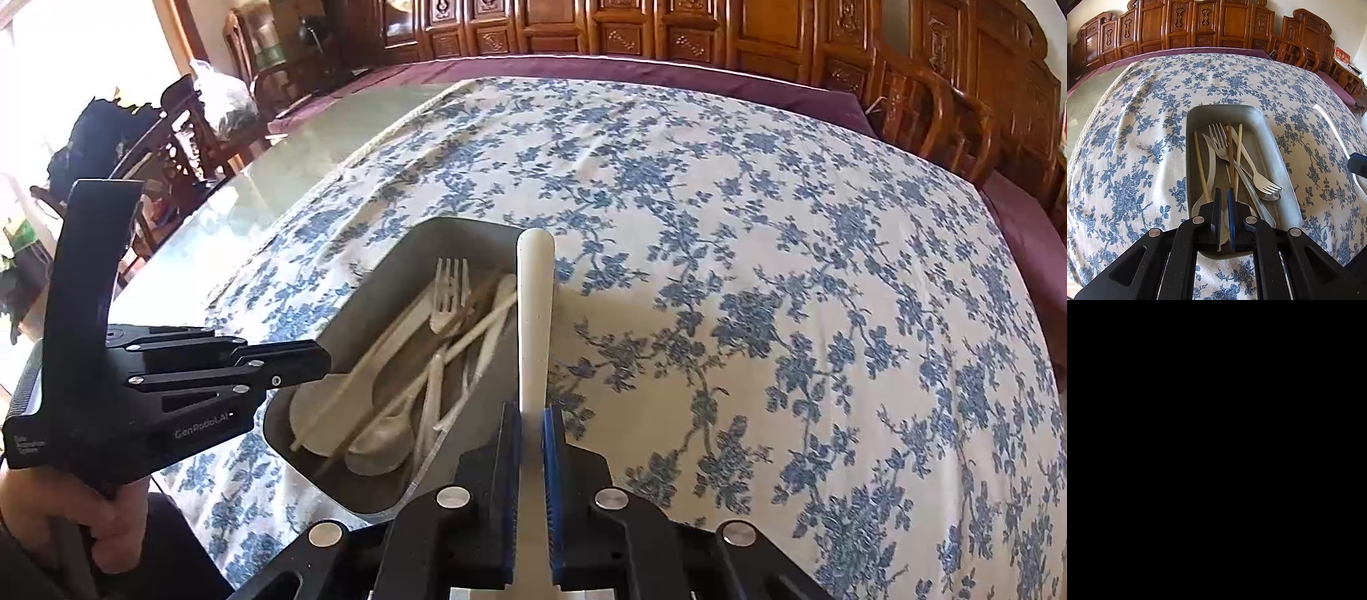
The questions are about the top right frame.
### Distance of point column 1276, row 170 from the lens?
18.4 centimeters

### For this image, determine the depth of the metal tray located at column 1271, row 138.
19.3 centimeters

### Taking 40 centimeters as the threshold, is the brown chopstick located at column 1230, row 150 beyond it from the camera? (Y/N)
N

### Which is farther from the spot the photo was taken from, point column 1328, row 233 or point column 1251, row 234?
Point column 1328, row 233

